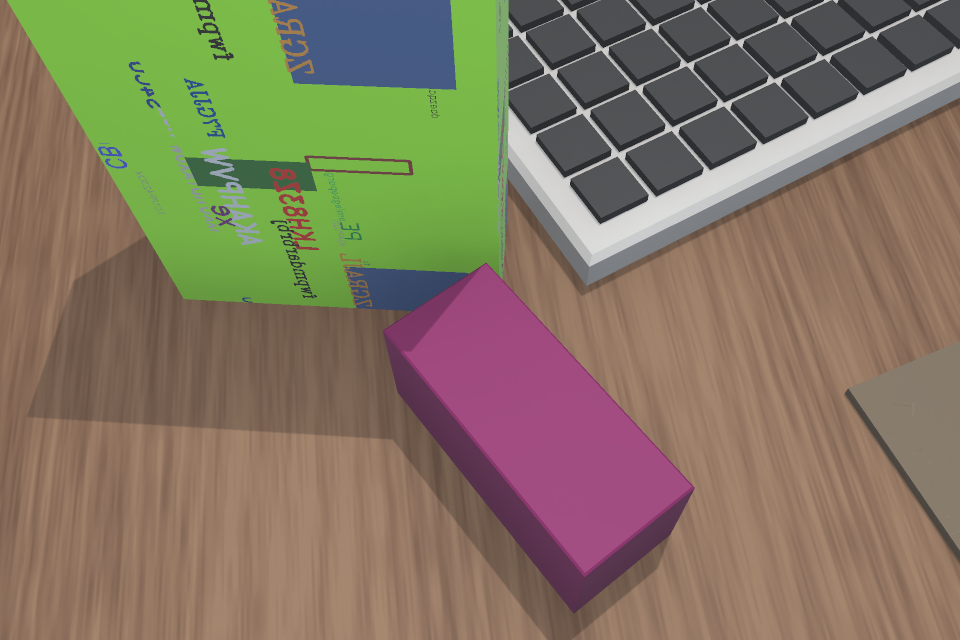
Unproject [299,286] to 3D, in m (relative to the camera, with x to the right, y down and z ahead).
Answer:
(-0.050, -0.009, 0.255)

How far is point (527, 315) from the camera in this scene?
0.723 ft

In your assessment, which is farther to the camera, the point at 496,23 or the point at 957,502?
the point at 957,502

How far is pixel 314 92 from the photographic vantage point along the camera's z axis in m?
0.187

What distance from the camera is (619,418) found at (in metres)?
0.207

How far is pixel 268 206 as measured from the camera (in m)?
0.223

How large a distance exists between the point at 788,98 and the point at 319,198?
0.485ft

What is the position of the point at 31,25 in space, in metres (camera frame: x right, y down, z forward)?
(-0.086, -0.057, 0.177)

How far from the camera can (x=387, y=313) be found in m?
0.263

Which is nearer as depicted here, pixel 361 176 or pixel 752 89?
pixel 361 176

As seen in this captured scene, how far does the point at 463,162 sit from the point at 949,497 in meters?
0.146

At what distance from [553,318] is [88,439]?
0.130 meters

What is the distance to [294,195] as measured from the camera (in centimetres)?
21.9

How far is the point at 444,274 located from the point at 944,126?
17.1 cm

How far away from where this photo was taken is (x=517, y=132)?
277mm

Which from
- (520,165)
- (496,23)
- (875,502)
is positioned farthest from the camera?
(520,165)

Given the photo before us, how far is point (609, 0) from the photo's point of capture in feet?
0.983
